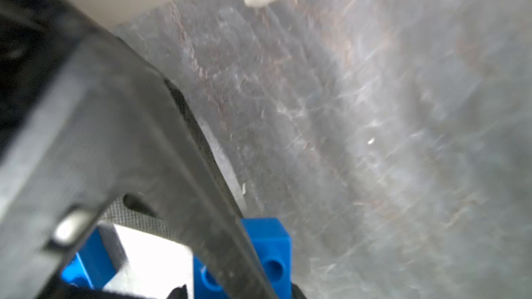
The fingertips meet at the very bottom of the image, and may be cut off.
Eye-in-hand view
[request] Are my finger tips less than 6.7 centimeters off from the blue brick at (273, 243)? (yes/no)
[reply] Yes.
